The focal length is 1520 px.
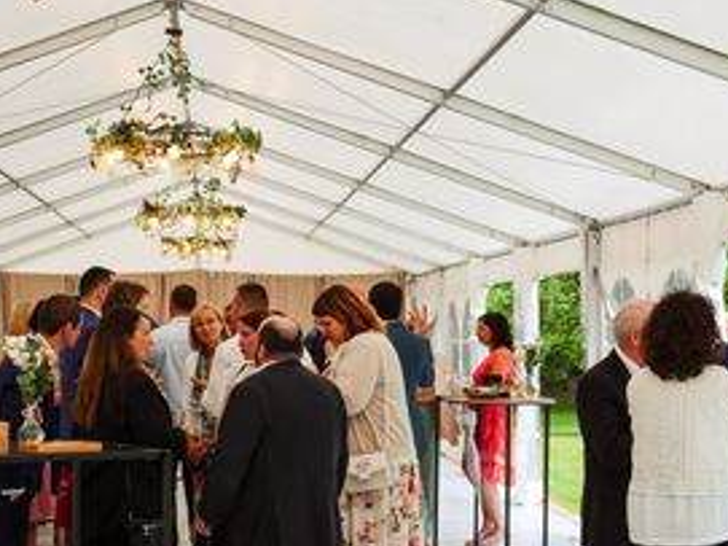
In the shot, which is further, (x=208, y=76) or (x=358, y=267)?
(x=358, y=267)

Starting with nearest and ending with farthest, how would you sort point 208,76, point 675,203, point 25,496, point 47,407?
point 25,496 → point 47,407 → point 675,203 → point 208,76

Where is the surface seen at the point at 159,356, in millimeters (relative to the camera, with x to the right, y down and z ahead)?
(-1060, 431, 7853)

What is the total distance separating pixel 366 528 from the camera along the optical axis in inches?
240

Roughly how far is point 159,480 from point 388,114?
483 cm

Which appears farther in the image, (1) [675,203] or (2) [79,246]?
(2) [79,246]

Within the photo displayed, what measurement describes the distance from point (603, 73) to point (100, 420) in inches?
118

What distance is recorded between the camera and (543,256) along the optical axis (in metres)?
13.0

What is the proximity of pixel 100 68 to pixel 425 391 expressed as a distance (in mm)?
3092

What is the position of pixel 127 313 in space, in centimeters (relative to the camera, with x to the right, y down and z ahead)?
(-86, 15, 552)

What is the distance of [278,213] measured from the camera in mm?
18314

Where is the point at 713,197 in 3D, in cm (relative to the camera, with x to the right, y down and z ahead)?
(191, -40, 857)

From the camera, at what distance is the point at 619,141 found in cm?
824

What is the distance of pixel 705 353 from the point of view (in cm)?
473

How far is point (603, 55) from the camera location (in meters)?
6.88

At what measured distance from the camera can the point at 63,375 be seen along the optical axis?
6.47m

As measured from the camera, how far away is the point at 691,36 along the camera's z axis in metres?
6.24

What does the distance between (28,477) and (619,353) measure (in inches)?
95.9

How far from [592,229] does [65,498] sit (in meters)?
5.18

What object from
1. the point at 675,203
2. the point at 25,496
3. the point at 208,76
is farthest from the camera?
the point at 208,76

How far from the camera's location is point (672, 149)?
8.05 m

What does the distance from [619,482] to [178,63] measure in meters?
4.89
